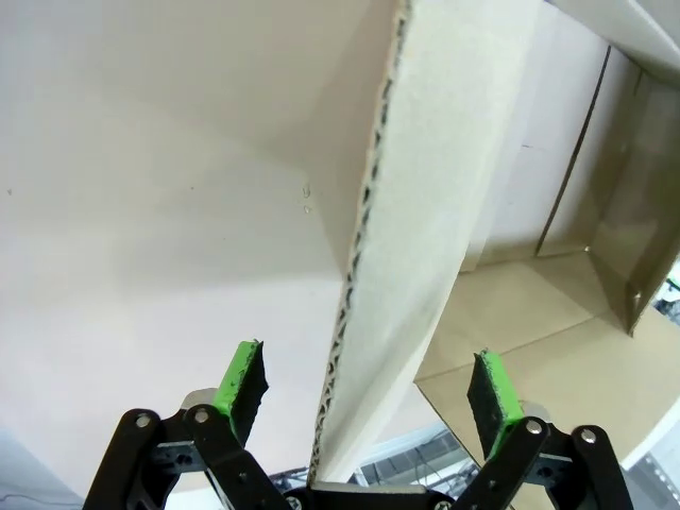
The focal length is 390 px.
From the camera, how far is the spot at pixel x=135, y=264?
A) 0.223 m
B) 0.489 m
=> A
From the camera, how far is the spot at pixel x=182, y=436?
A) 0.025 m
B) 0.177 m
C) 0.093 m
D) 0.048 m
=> C
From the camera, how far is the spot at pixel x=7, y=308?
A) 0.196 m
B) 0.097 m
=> A
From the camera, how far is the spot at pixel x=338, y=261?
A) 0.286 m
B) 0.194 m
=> A
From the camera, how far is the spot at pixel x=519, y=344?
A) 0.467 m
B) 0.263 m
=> B
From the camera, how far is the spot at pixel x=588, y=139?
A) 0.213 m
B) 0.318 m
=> B
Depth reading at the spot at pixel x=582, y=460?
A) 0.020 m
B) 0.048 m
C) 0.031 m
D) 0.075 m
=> D
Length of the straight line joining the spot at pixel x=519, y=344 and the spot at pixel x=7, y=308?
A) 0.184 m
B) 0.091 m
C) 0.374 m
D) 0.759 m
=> C
